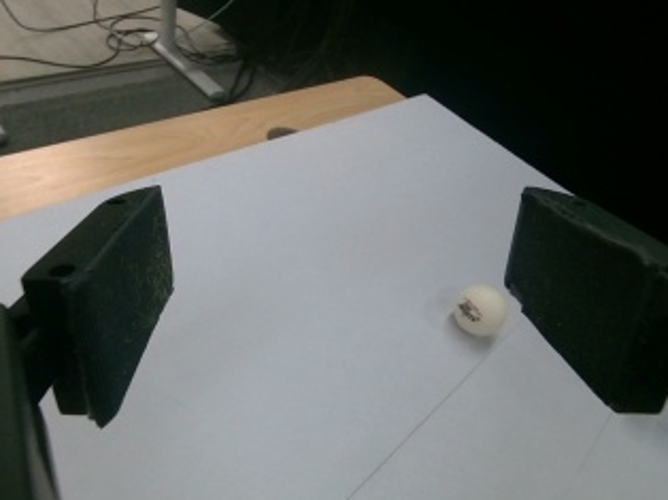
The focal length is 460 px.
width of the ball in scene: 3.8 centimetres
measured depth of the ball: 34.8 centimetres
